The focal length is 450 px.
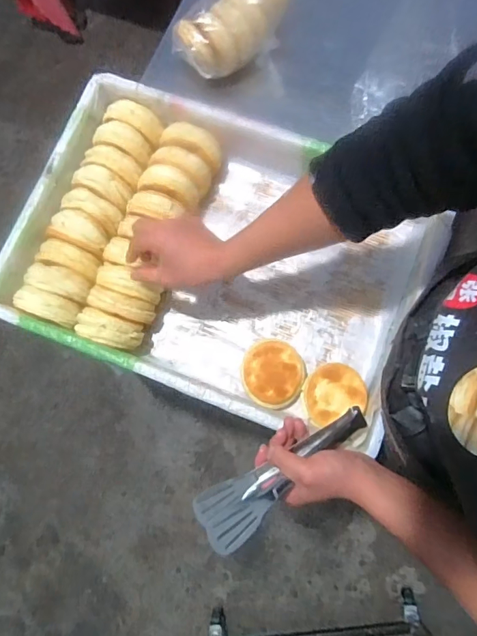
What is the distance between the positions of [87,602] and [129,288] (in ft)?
3.932

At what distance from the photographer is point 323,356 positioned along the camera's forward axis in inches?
28.29

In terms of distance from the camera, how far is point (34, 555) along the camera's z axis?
4.693 feet

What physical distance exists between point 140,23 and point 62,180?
1456mm

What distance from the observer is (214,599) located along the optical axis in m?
1.393

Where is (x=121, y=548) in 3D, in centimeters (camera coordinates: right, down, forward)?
(-36.4, 71.8, 145.4)

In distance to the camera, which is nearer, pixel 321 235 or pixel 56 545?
pixel 321 235

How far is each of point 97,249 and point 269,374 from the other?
32.6cm

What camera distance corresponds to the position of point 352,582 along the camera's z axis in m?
1.435

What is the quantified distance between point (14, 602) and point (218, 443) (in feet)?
2.408

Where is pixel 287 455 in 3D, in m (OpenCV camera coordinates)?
(0.057, 0.157, 0.520)

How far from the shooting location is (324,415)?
66.2 centimetres

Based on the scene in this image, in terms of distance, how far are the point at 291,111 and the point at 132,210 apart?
34.7cm

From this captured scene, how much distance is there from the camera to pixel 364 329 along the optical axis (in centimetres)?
71.5

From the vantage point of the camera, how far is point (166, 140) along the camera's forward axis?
0.726 metres

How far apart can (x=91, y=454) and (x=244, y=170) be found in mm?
1130

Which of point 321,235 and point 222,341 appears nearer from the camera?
point 321,235

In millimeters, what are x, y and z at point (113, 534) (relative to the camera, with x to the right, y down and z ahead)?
(-390, 680, 1464)

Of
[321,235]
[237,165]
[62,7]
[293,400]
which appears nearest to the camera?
[321,235]

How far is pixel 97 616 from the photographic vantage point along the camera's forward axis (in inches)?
55.16

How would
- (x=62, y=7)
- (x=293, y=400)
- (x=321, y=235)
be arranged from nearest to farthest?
1. (x=321, y=235)
2. (x=293, y=400)
3. (x=62, y=7)

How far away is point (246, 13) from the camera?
0.728 m

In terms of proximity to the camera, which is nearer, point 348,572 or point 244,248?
point 244,248
